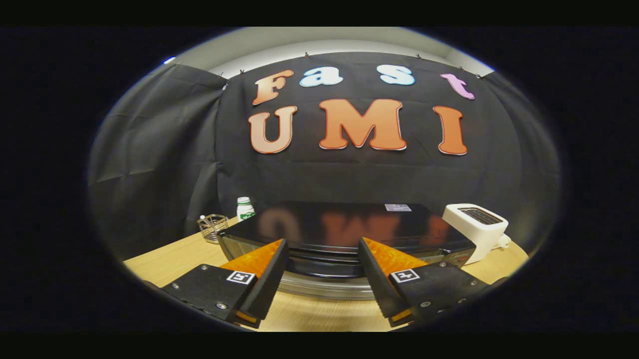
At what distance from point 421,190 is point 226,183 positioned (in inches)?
42.04

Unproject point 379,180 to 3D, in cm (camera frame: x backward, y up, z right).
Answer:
(-64.6, 2.5, 23.1)

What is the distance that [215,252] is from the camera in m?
0.422

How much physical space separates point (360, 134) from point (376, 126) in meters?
0.079

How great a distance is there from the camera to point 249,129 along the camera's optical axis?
761 mm

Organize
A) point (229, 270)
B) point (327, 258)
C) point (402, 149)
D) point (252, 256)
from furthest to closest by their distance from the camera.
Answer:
point (402, 149) → point (327, 258) → point (252, 256) → point (229, 270)

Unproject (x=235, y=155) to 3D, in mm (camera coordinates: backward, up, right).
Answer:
(-833, 201, -508)

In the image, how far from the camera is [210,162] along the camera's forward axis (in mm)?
858

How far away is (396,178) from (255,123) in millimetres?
747

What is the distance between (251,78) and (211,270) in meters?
1.060

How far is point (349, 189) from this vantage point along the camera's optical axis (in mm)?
692

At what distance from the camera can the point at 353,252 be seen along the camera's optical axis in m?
0.173

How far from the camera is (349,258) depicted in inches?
6.77

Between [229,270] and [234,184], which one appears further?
[234,184]

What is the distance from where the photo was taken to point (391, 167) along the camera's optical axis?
0.619 meters

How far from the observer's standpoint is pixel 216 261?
0.372 metres

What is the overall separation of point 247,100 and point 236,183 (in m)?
0.557

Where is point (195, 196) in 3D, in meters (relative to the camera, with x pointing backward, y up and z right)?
(-0.783, -0.075, -0.788)

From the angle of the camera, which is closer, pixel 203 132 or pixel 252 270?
pixel 252 270

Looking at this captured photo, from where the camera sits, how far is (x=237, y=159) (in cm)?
83.4

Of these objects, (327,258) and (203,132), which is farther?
(203,132)

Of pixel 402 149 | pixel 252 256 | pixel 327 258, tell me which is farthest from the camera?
pixel 402 149

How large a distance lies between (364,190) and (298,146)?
36.4 cm
